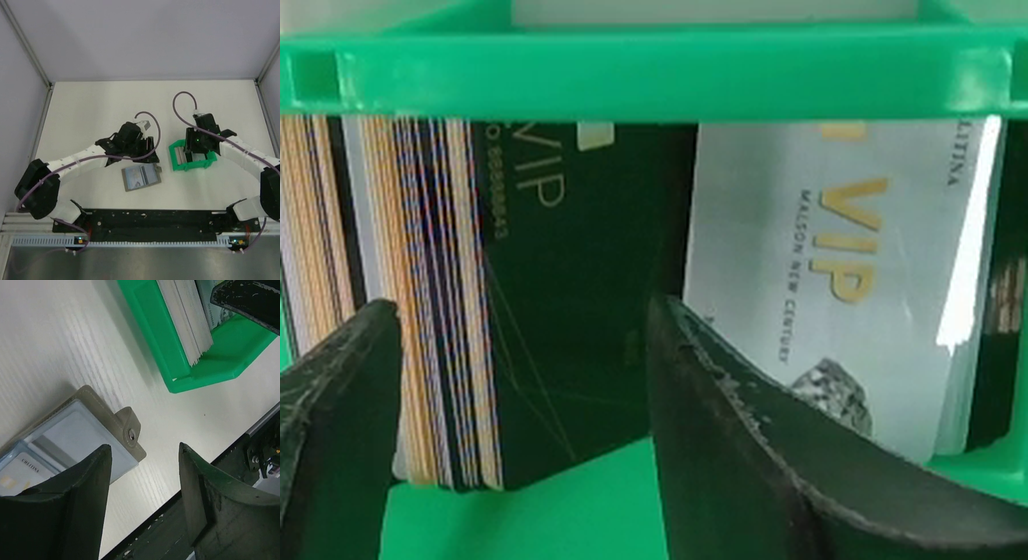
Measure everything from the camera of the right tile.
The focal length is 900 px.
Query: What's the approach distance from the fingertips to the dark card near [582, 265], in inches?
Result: 1 in along the approach axis.
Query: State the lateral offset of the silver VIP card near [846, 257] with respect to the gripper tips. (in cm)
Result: 6 cm to the right, approximately.
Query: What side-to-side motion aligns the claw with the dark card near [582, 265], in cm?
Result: From here, 1 cm to the right.
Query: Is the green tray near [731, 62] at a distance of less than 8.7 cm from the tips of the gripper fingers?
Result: yes
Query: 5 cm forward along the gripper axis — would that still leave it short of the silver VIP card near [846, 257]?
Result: no
